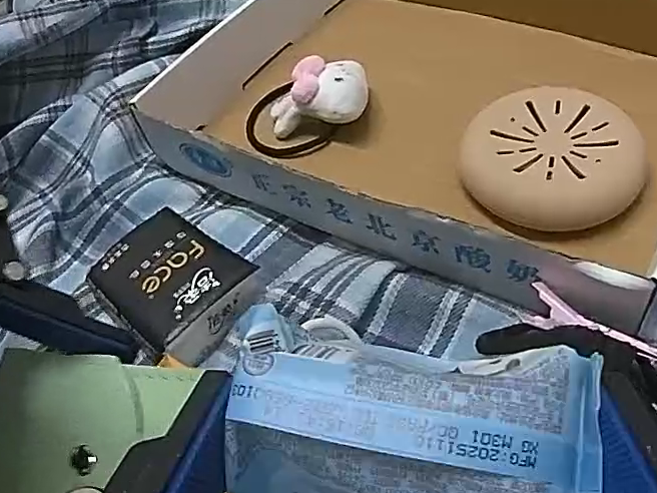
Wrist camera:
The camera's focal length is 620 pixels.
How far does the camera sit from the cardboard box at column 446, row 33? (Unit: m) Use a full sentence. In camera coordinates, the cardboard box at column 446, row 33 has a depth of 0.347 m.
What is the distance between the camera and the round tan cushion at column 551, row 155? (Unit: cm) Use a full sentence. Looking through the camera, the round tan cushion at column 551, row 155 is about 25.2 cm away.
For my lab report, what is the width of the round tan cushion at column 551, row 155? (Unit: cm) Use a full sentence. A gripper closing on the round tan cushion at column 551, row 155 needs an opening of about 7.9 cm.
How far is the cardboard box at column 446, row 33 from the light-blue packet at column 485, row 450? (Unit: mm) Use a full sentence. The real-world distance between the cardboard box at column 446, row 33 and the light-blue packet at column 485, row 450 is approximately 289 mm.
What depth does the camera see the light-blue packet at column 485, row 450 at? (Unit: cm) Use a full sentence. The camera sees the light-blue packet at column 485, row 450 at a depth of 9.9 cm.
